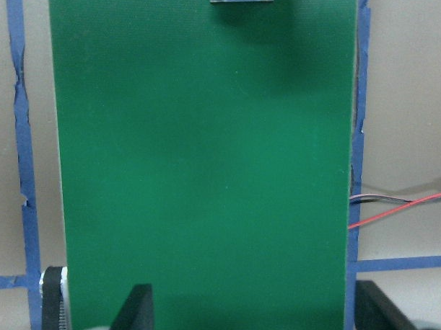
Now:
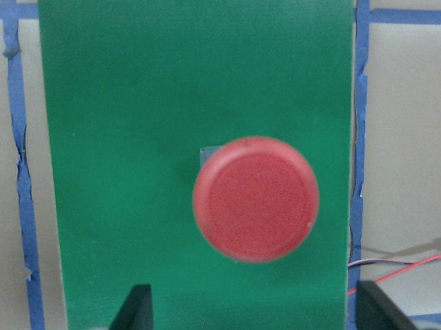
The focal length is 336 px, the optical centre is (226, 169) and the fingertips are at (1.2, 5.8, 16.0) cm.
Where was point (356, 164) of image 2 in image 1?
[358, 99]
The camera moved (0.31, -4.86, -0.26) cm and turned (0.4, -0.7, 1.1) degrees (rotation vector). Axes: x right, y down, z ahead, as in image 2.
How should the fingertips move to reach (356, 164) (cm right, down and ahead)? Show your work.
Same point in image 1: (358, 99)
Lens distortion: small
With the camera's turn undone = (358, 99) rotated by (-0.4, 0.7, -1.1) degrees = (361, 99)
Shift in y = 99 - 164 = -65 px
Pixels from centre = 99 - 169 = -70 px
Depth = (focal length * move down - pixels from centre * move ahead) / shift = (336 * (-4.86) - (-70) * (-0.26)) / (-65) = (-1632.96 - 18.2) / (-65) = -1651.16 / (-65) = 25.4 cm
Right of the camera = (x - centre x) * depth / focal length = (356 - 226) * 25.4 / 336 = 9.8 cm
Down from the camera = (y - centre y) * depth / focal length = (164 - 169) * 25.4 / 336 = -0.4 cm
From the fingertips = (right, down, depth) - fingertips = (9.8, -0.4, 25.4) - (1.2, 5.8, 16.0) = (8.6, -6.2, 9.4) cm
Between the fingers? no
